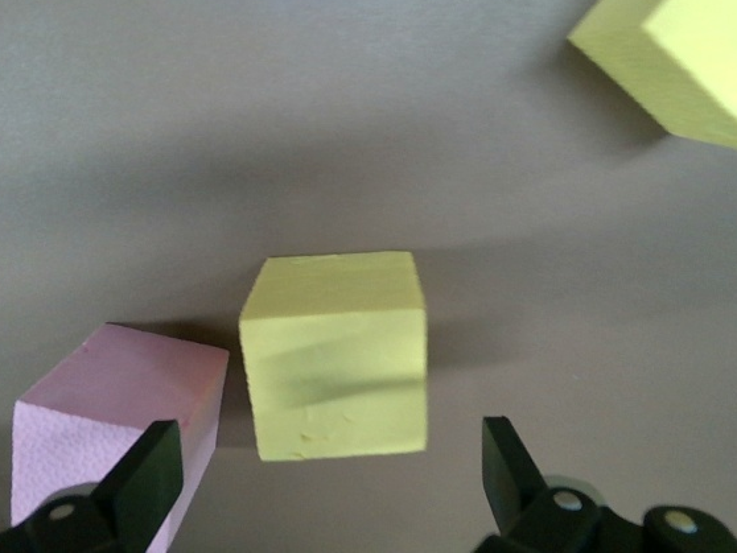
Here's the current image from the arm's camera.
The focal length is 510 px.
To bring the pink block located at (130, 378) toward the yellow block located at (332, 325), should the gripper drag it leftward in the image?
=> no
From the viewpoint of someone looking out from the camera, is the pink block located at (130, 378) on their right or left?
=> left
